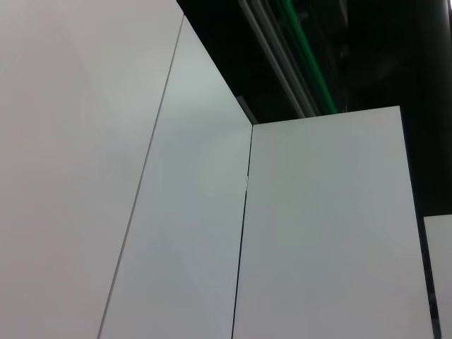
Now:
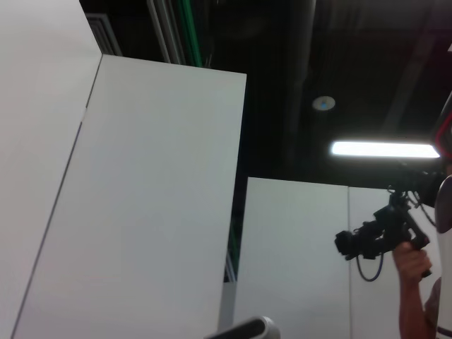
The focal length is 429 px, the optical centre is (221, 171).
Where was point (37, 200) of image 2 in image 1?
[224, 267]
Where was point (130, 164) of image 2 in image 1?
[299, 219]
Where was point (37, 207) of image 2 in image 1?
[225, 274]
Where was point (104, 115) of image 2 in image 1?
[264, 178]
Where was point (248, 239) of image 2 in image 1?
[446, 284]
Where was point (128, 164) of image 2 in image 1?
[298, 220]
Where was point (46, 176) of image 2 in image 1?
[226, 243]
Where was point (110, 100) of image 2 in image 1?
[267, 164]
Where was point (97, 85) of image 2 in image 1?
[252, 153]
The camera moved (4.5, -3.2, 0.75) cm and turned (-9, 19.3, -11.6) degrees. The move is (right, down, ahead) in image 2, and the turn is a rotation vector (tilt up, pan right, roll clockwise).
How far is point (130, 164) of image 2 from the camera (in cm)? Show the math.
In image 1: (299, 219)
Lens distortion: small
With the camera's turn undone = (299, 219) rotated by (9, -19.3, 11.6) degrees = (149, 151)
Parallax in x = 149 - 130 = 19 px
Pixels from centre = 149 - 221 = -72 px
Depth = (focal length * move right - pixels from centre * move ahead) / parallax = (429 * 4.5 - (-72) * 0.75) / 19 = (1930.5 - (-54)) / 19 = 1984.5 / 19 = 104.4 cm
